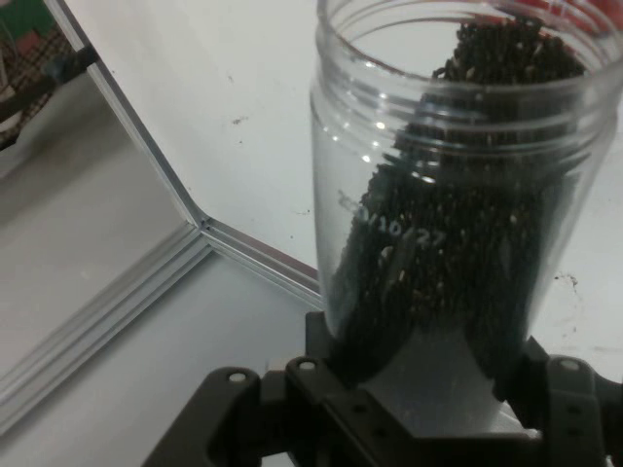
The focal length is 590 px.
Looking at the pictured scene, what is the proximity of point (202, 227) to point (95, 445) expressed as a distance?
431 mm

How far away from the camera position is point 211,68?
0.546 metres

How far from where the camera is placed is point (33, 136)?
2057mm

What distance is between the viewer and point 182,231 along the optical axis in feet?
3.800

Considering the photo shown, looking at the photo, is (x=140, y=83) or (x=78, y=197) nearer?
(x=140, y=83)

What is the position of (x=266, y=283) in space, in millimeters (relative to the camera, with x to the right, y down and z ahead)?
(-80, 89, 1039)

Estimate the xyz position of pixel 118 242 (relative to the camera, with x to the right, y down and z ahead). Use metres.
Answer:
(-0.444, 0.021, 1.358)

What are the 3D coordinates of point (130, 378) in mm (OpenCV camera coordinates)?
(-297, 240, 974)

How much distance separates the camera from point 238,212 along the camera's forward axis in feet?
2.553

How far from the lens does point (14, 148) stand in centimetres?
202.9

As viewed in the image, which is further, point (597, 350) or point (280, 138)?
point (280, 138)

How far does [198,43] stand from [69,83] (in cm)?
208.5

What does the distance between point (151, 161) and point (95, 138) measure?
89.6cm

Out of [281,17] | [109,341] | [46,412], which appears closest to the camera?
[281,17]

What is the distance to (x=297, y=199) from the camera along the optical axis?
2.007ft

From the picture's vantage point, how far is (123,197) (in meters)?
1.522

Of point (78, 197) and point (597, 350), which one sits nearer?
point (597, 350)

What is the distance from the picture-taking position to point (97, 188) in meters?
1.602

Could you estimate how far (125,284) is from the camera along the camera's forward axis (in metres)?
1.086

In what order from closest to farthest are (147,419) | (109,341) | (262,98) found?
1. (262,98)
2. (147,419)
3. (109,341)

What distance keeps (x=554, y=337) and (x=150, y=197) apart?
119.8cm

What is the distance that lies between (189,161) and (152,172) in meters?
0.829

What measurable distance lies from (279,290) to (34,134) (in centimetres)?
146.8
